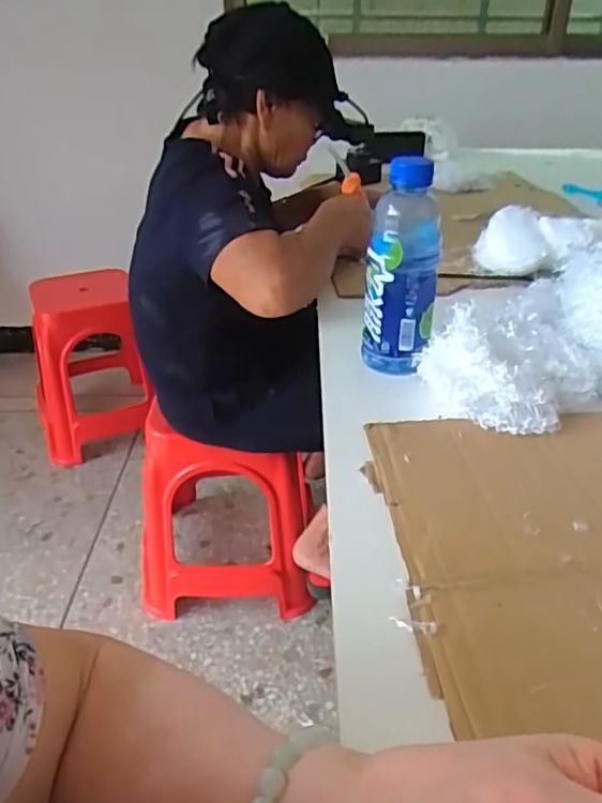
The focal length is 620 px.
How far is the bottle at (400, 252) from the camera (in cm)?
61.5
